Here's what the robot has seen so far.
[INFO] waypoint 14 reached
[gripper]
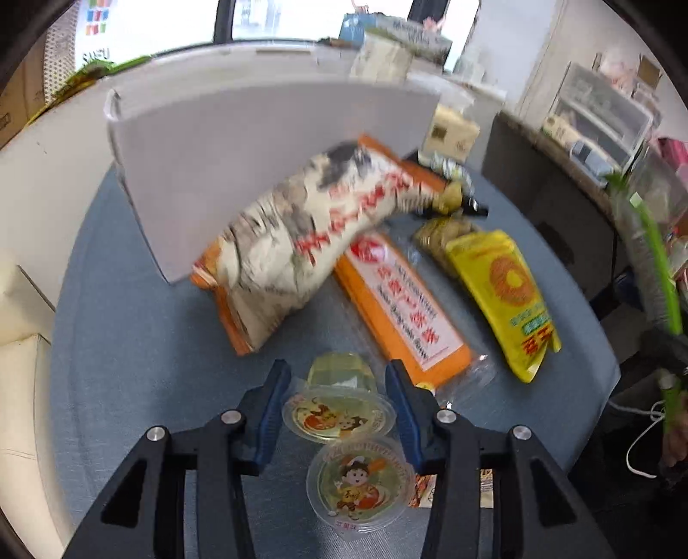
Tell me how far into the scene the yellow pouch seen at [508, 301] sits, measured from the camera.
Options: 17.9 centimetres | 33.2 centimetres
17.9 centimetres
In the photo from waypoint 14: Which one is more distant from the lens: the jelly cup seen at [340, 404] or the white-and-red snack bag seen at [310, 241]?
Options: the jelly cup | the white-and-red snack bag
the white-and-red snack bag
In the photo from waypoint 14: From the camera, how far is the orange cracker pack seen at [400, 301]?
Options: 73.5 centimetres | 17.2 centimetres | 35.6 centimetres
17.2 centimetres
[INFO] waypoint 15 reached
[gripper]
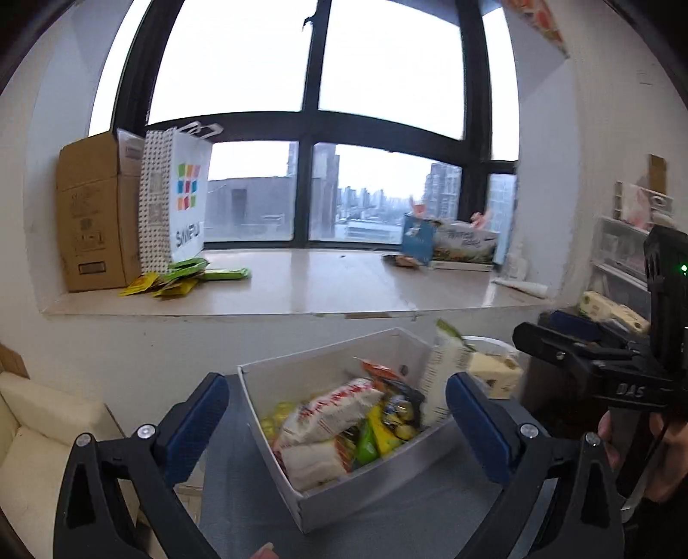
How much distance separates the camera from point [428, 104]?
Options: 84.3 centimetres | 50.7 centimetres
84.3 centimetres
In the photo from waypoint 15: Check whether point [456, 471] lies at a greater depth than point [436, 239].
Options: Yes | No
No
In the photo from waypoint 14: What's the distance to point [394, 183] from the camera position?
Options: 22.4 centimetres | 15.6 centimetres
15.6 centimetres
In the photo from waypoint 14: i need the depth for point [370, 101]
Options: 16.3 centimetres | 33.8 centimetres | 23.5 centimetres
16.3 centimetres
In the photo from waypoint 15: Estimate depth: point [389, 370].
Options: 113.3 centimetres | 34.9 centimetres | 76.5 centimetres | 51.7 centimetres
34.9 centimetres
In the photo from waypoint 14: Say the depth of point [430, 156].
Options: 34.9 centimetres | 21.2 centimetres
21.2 centimetres
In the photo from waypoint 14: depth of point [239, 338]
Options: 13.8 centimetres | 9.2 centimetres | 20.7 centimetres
13.8 centimetres
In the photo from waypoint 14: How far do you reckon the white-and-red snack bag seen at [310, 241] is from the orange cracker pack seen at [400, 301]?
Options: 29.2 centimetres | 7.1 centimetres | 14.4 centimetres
7.1 centimetres
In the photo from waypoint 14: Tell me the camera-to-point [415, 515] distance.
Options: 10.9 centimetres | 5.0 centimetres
10.9 centimetres
